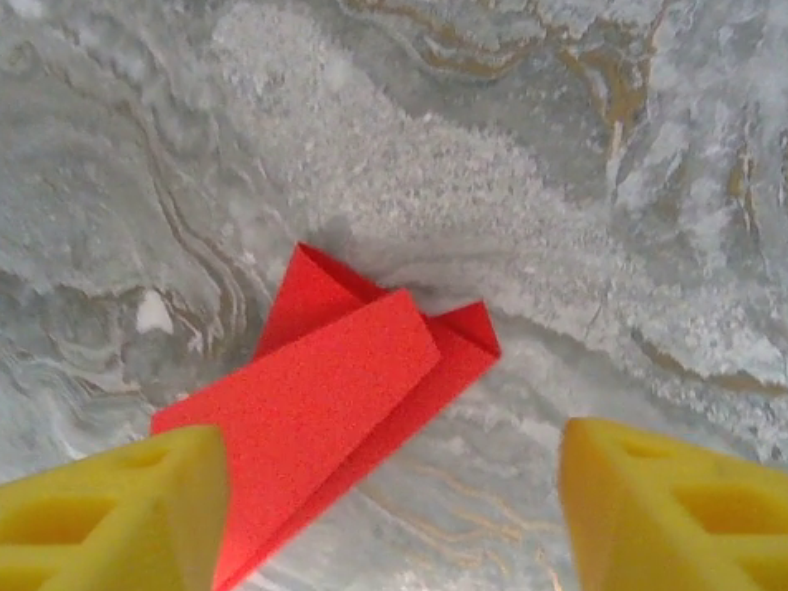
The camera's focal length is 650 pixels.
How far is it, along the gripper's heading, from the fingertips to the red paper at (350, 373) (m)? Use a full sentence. The approach-axis offset between the TCP and the red paper at (350, 373) is 0.069 metres.
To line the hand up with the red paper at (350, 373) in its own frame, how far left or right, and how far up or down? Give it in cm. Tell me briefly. You'd move 1.1 centimetres left and 4.2 centimetres down.
